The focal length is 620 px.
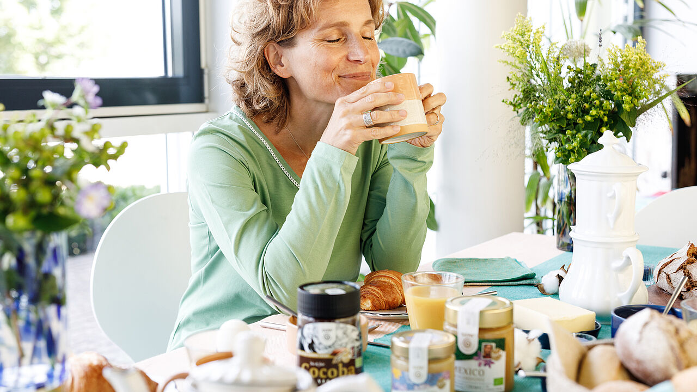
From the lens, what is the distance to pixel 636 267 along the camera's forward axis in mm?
986

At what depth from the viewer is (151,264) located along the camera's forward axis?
60.9 inches

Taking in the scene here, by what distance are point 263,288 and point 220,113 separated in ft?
4.67

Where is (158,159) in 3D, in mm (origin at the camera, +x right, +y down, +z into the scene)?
(-733, -140, 2402)

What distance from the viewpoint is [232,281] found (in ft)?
4.28

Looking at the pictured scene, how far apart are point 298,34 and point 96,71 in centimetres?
105

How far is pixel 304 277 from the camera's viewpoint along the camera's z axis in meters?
1.13

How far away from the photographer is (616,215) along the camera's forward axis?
3.38 feet

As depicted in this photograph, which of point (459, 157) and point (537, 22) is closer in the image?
point (459, 157)

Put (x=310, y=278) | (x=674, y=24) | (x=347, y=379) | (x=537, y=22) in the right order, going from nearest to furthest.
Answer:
1. (x=347, y=379)
2. (x=310, y=278)
3. (x=537, y=22)
4. (x=674, y=24)

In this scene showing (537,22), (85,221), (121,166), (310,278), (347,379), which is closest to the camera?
(347,379)

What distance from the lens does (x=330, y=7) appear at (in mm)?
1324

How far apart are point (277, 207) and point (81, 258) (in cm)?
133

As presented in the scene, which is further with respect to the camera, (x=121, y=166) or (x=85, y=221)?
(x=121, y=166)

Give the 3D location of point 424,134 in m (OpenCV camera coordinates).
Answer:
(0.16, -0.13, 1.27)

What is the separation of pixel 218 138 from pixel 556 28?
3.51m

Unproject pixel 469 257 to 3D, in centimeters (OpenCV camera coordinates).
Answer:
(31, 16, 159)

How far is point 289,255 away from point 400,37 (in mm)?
1415

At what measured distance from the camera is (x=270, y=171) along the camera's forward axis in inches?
54.7

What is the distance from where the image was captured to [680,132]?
400cm

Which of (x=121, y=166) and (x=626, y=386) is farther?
(x=121, y=166)

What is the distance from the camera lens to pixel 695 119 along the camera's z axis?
3.87 metres

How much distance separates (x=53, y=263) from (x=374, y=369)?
1.43 feet
